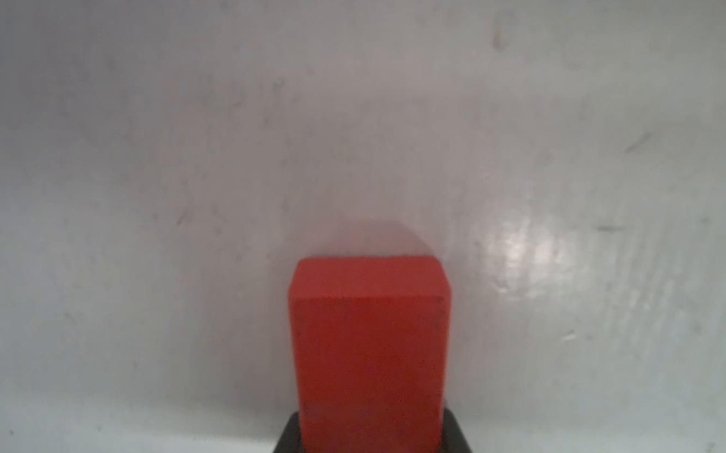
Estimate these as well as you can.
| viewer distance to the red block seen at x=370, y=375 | 7 cm |
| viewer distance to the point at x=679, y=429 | 9 cm |
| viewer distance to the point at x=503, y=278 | 8 cm |
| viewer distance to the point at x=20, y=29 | 6 cm |
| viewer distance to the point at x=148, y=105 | 6 cm |
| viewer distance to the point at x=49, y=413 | 9 cm |
